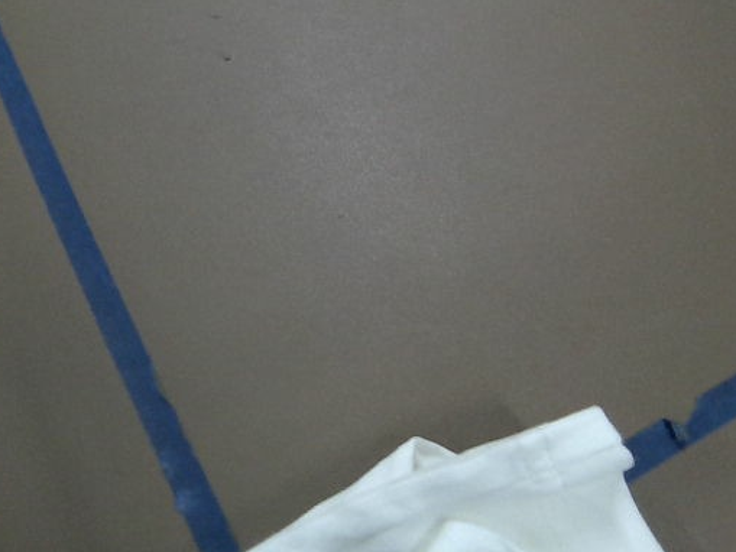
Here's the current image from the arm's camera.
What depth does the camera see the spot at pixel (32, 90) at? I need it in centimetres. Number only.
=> 24.3
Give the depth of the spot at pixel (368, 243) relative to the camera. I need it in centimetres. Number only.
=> 21.7
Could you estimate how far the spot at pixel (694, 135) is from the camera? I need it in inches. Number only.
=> 9.1
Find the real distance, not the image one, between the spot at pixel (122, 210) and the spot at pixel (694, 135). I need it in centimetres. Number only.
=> 19.6
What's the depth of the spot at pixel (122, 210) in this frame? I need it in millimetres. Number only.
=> 223
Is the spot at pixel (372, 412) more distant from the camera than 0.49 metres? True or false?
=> False.
